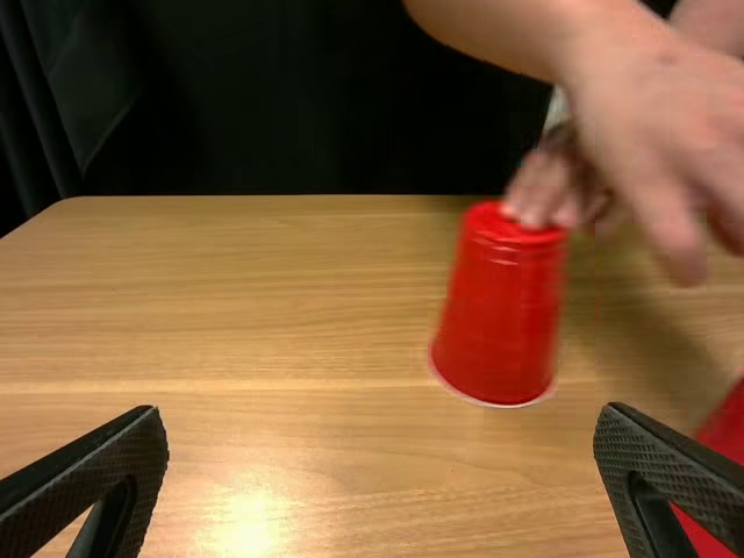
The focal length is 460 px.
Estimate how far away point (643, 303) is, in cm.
40.3
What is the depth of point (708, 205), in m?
0.205
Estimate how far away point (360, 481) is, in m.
0.253
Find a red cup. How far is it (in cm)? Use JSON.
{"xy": [494, 342], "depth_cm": 28.3}
